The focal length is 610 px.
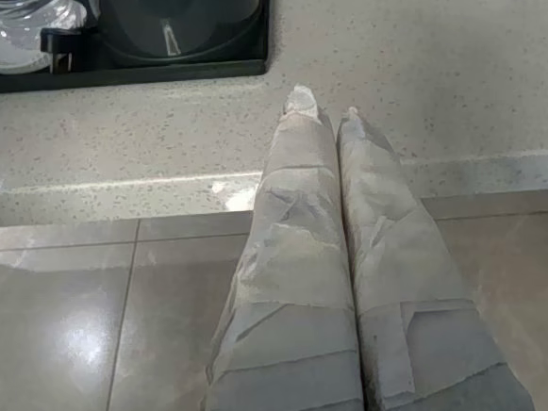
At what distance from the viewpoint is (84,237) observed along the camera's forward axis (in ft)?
4.924

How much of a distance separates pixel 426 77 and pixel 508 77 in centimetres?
5.6

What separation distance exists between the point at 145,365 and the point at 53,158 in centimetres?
96.6

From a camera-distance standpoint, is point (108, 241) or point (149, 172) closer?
point (149, 172)

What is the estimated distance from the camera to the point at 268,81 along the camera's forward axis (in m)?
0.441

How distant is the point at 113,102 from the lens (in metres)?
0.442

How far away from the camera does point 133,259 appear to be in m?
1.457

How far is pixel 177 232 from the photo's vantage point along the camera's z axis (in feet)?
4.865

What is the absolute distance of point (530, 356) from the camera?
1.203m

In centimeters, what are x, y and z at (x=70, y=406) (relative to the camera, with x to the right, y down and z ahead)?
(-41.7, 41.0, 126.4)

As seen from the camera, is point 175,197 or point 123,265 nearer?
point 175,197

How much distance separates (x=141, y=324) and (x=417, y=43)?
41.69 inches

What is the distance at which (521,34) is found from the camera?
447 millimetres

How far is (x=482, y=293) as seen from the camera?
1.286 m

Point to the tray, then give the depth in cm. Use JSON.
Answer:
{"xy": [250, 57], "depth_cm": 44.6}

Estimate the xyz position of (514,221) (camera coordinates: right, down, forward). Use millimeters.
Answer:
(552, 37, 1389)

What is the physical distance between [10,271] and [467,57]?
1.319 m
